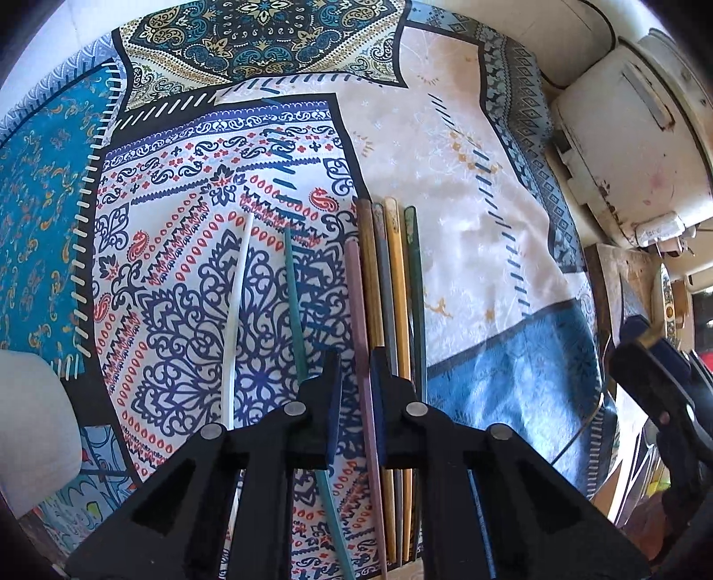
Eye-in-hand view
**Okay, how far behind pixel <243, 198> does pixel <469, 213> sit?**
0.041 m.

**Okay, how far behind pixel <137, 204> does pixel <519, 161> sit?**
0.103 m.

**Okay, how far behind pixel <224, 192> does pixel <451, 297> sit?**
0.027 m.

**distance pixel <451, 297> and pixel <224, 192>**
0.141 m.

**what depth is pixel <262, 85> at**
0.144 m.

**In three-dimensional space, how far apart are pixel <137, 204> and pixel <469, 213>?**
0.210 m.

